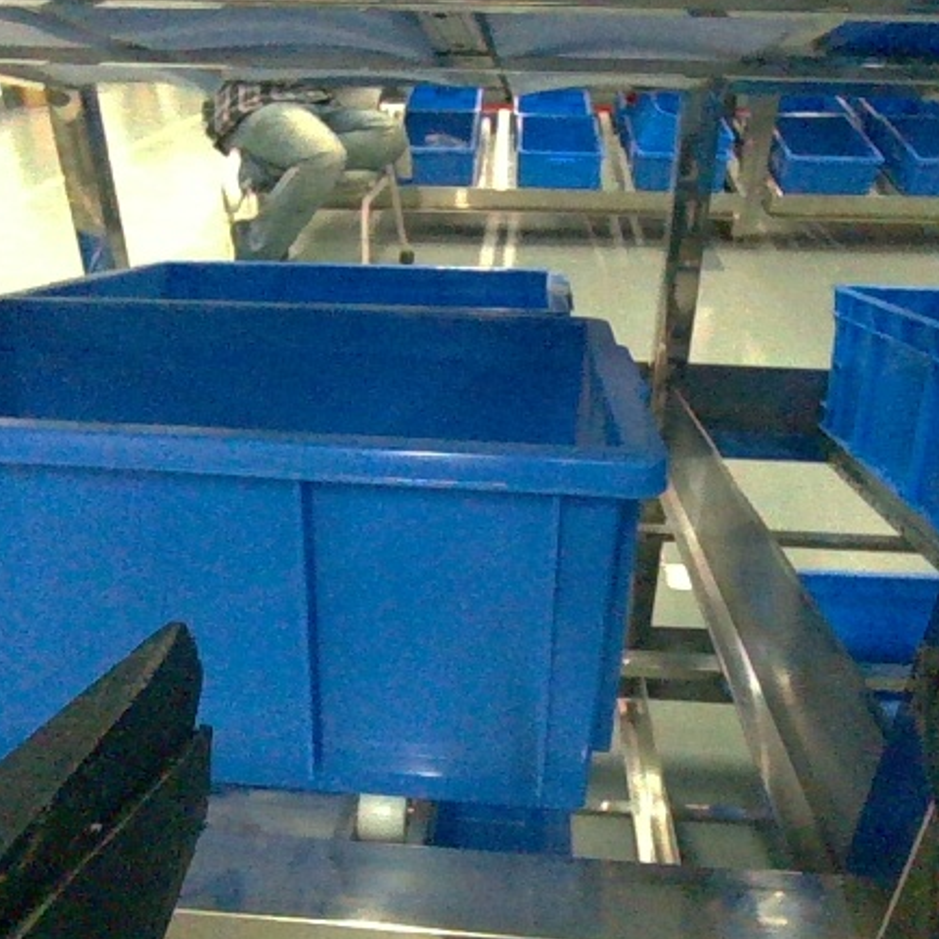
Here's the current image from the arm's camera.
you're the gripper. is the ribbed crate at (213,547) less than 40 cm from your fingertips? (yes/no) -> Yes.
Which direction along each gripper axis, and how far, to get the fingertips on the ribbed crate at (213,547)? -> Left by 11.9 cm / down by 13.9 cm / forward by 21.0 cm.
